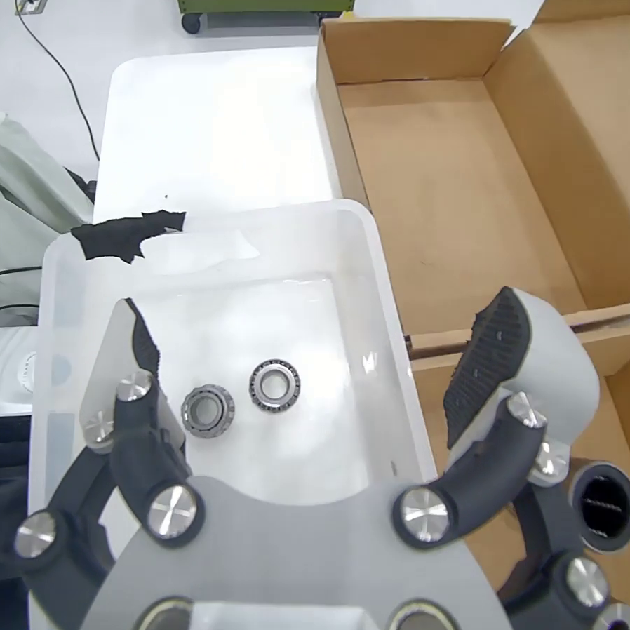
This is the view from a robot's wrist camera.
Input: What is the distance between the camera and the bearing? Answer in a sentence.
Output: The distance between the lens and the bearing is 24.6 cm.
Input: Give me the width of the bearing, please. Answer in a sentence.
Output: The physical width of the bearing comes out to 3.8 cm.
